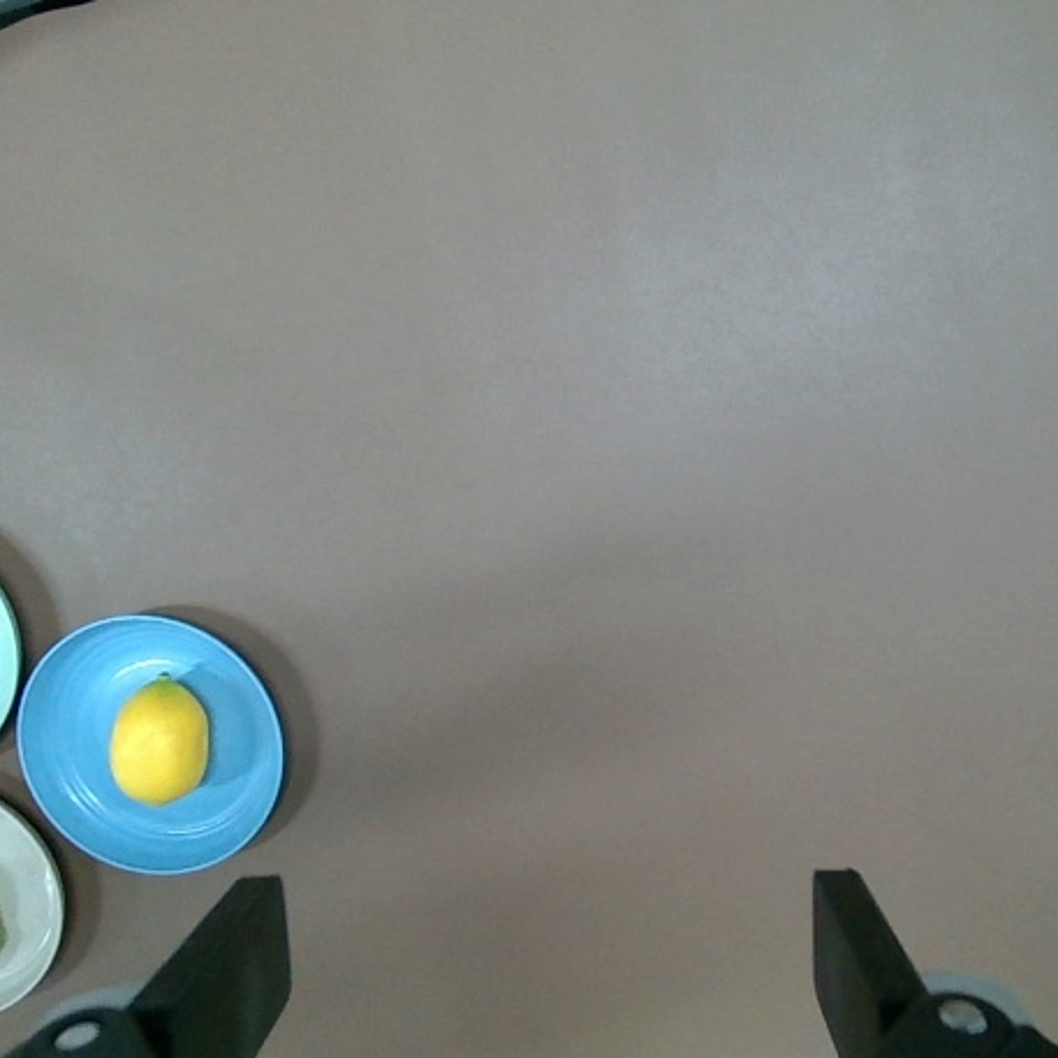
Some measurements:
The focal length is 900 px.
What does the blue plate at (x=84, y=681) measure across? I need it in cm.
20
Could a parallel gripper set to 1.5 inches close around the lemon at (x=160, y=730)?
no
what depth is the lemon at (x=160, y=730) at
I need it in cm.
62
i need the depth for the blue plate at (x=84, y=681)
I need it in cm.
67
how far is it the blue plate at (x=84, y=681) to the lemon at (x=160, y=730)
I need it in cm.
10
